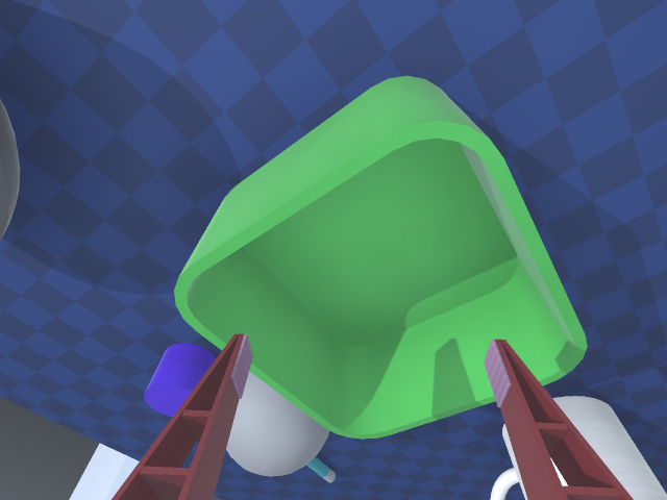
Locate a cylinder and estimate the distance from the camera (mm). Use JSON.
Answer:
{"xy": [177, 376], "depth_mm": 214}

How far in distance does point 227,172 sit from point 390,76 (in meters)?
0.080

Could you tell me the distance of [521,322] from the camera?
0.174m

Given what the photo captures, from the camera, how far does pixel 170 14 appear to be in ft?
0.424

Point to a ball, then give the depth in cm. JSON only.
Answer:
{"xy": [272, 432], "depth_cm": 18.3}

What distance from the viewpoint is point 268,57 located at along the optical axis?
137 millimetres

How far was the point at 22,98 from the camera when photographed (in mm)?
147

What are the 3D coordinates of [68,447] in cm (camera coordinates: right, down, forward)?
(-136.5, 101.6, 186.8)

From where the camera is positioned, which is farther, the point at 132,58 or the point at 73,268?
the point at 73,268

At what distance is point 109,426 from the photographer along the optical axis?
296 millimetres

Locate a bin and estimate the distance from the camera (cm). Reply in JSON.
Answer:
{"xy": [381, 268], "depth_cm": 19.0}

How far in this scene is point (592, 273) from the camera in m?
0.192

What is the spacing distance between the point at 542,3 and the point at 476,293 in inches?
5.17

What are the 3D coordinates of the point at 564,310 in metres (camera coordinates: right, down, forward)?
(0.082, 0.022, 0.128)

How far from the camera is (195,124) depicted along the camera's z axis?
0.152 m

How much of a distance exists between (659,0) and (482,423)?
0.269 meters

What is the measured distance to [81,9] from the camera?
0.424ft

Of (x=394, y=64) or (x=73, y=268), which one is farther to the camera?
(x=73, y=268)

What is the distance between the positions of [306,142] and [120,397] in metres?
0.249

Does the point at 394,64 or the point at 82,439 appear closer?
the point at 394,64
